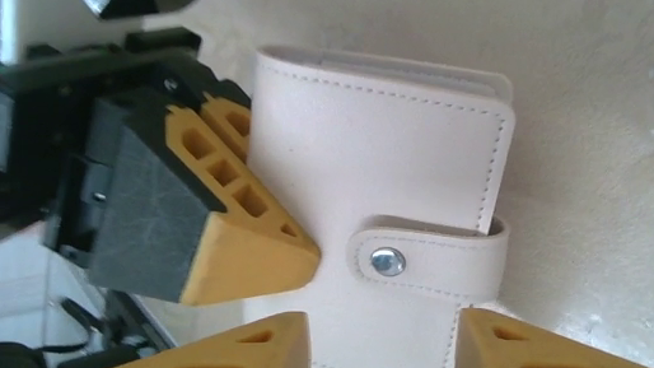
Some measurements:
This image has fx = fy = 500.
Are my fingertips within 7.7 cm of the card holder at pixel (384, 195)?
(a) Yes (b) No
(a) Yes
